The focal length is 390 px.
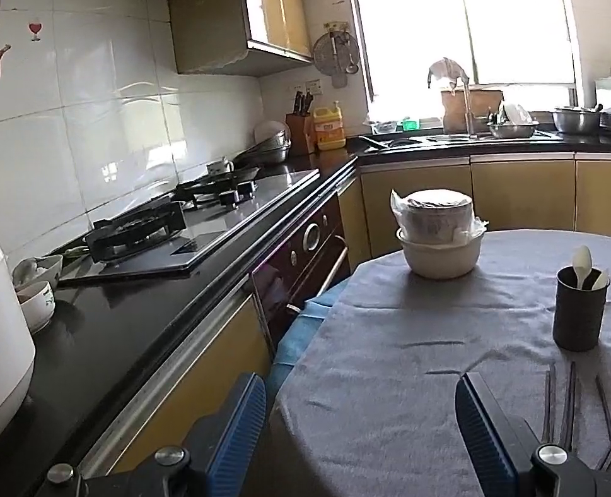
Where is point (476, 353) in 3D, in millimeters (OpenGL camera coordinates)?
(240, -148, -496)

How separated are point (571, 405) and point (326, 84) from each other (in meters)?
1.875

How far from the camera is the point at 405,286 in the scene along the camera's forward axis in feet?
2.420

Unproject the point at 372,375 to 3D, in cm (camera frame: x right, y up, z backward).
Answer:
(9.0, -17.5, -51.0)

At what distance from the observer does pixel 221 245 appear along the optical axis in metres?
0.646

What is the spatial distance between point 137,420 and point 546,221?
1.474 meters

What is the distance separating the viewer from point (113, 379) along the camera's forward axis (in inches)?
12.93

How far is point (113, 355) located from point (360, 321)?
413 millimetres

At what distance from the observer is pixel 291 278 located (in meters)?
0.761

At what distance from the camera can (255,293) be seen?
0.617 metres

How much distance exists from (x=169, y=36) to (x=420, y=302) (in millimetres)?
1311

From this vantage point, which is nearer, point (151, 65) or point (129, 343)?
point (129, 343)

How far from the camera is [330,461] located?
38.3 cm

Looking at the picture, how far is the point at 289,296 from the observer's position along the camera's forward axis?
74.6cm

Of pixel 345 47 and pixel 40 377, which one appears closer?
pixel 40 377

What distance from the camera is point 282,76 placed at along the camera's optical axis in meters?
1.928

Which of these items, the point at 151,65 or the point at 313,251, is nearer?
the point at 313,251

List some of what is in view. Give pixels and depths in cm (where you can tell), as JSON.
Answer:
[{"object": "sink", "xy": [453, 137]}, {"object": "black countertop", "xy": [117, 314], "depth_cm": 47.4}, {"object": "gas hob", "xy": [156, 232], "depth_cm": 75.9}]
